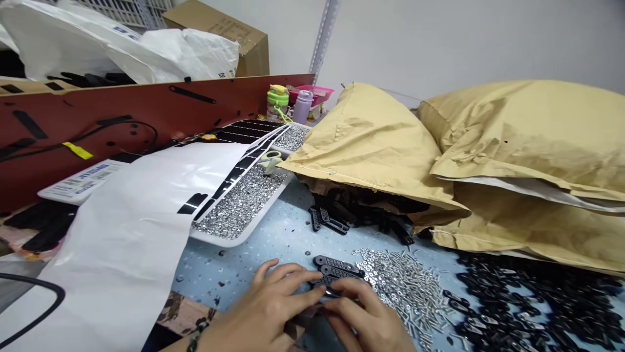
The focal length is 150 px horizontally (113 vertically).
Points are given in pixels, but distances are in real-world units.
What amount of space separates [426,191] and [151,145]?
624mm

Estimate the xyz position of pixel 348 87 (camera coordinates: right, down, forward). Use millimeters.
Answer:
(178, -521, 677)

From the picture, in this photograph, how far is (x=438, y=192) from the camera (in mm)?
311

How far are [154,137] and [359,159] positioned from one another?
485 millimetres

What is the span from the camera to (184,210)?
9.71 inches

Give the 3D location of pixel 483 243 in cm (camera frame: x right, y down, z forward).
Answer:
(41.9, 21.3, 36.7)

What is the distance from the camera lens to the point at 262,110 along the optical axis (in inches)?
26.16

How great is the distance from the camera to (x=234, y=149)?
0.405 meters

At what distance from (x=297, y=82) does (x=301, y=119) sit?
0.948 ft

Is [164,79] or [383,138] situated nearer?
[383,138]

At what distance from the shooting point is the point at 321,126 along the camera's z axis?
43.2cm

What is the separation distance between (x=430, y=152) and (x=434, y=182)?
99mm

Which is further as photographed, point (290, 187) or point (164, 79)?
point (164, 79)

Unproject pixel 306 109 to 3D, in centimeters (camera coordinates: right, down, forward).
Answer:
(-0.9, -40.1, 69.1)

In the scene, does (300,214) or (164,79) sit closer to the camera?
(300,214)

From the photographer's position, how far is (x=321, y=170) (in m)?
0.342

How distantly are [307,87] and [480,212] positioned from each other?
3.248ft

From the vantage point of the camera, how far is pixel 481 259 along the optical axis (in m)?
0.379

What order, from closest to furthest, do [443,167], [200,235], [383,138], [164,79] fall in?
[200,235]
[443,167]
[383,138]
[164,79]

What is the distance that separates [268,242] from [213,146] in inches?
13.41

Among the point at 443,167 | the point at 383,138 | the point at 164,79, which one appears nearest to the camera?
the point at 443,167

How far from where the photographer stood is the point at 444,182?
1.147 ft

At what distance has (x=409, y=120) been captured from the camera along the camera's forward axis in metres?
0.421
